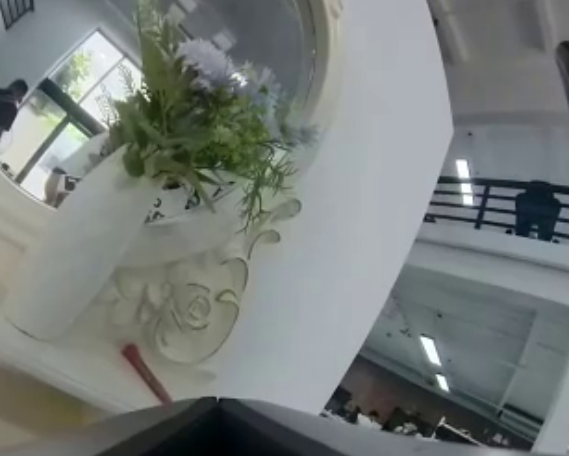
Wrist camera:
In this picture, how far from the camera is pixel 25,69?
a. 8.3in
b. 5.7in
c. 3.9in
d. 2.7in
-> a. 8.3in
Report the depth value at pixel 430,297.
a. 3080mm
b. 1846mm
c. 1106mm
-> a. 3080mm
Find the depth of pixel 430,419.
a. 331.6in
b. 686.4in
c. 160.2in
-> c. 160.2in
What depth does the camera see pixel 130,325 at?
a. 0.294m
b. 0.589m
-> a. 0.294m
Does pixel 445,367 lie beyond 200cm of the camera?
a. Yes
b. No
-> a. Yes
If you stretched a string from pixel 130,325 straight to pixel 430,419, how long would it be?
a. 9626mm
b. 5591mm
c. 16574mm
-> b. 5591mm
